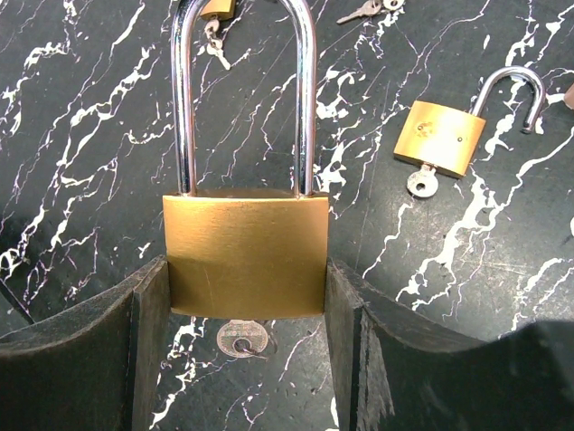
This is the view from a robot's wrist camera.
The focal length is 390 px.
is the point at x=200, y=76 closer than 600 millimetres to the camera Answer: yes
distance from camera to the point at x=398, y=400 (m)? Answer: 0.064 metres.
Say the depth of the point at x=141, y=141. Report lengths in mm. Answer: The camera is 356 millimetres from the point at x=141, y=141.
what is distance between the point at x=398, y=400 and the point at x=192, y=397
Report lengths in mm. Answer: My estimate is 286 millimetres.
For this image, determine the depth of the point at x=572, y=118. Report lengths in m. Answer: 0.255 metres from the camera.
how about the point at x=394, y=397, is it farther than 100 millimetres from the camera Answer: no
